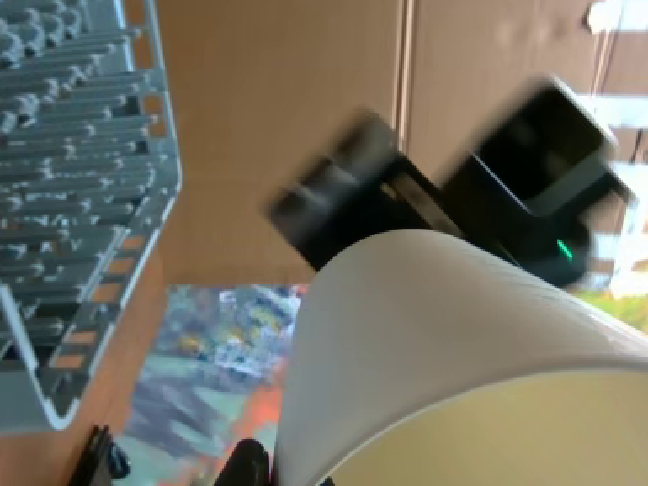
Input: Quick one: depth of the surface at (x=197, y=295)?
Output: It's about 1081 mm away.
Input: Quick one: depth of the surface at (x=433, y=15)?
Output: It's about 872 mm away.
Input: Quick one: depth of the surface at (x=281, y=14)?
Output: It's about 871 mm away.
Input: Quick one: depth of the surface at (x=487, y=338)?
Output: It's about 84 mm away.
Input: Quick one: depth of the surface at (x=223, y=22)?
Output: It's about 874 mm away.
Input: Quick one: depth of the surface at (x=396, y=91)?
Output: It's about 921 mm away.
